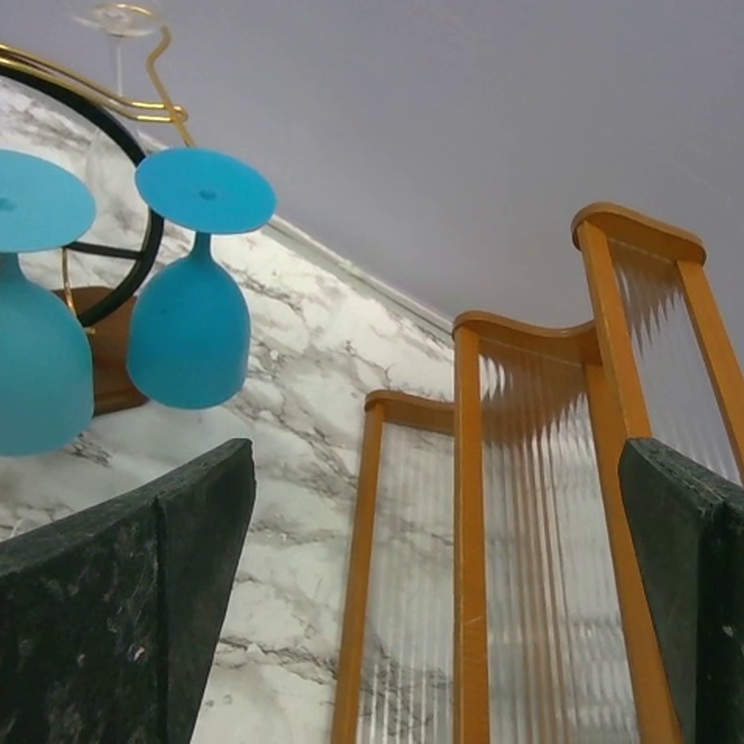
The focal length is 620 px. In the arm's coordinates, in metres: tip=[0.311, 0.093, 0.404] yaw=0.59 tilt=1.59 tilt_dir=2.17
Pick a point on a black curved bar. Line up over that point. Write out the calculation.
Black curved bar: at (94, 113)
Where the gripper would land: (239, 741)
Error right in the picture ≈ -0.180 m
Error up in the picture ≈ 0.283 m
Picture right, in the arm's axes = (cos(yaw), sin(yaw)) = (cos(0.59), sin(0.59)) = (0.831, 0.556)
Picture up, in the arm's axes = (-sin(yaw), cos(yaw)) = (-0.556, 0.831)
Move = error right · picture right + error up · picture up = -0.180 · (0.831, 0.556) + 0.283 · (-0.556, 0.831) = (-0.307, 0.135) m
Goal = tip + move = (0.311, 0.093) + (-0.307, 0.135) = (0.004, 0.228) m
Distance to move = √((-0.307)² + 0.135²) = 0.335 m
Already lined up (within 0.02 m)? 0.335 ≥ 0.02, so no
